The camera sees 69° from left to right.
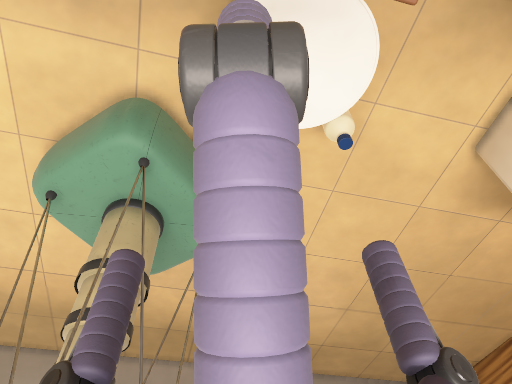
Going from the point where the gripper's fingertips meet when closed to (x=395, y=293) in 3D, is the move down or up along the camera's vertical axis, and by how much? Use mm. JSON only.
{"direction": "down", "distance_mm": 32}

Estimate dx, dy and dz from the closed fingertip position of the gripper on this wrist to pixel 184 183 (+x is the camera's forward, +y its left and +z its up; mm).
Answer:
(904, 196, 26)

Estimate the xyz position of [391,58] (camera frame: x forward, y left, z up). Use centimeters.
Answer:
(101.7, -36.8, 36.2)

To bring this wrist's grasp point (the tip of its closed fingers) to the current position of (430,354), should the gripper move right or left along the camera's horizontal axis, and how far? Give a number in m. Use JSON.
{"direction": "right", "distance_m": 0.053}

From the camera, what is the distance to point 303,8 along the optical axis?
72.9cm

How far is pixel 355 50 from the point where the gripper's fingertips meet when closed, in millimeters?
746

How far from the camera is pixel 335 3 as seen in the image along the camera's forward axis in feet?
2.377

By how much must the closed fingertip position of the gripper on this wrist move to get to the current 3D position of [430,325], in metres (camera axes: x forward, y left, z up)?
(-0.010, -0.059, -0.042)

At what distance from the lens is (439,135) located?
3.864ft

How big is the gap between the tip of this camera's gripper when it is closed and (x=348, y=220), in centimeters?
132.5

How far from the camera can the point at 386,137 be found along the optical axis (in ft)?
3.864

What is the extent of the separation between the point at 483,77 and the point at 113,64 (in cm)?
102.8

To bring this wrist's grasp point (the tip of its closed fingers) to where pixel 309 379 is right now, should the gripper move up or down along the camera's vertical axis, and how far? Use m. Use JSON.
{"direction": "down", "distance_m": 0.019}

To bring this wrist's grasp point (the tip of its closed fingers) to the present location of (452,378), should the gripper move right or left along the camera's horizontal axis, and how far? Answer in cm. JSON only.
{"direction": "right", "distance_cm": 5.7}

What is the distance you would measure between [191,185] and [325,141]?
444 millimetres

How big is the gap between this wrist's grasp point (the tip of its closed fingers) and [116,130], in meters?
0.901

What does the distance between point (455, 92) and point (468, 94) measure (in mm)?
41

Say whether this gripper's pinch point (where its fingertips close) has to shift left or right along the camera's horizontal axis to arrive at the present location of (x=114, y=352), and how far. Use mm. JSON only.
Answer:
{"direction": "left", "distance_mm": 43}

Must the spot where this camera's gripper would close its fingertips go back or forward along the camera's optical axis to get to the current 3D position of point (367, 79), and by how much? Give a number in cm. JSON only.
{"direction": "forward", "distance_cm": 69.2}

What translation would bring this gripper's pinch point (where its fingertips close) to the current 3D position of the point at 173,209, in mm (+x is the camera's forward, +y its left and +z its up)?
(950, 237, -48)
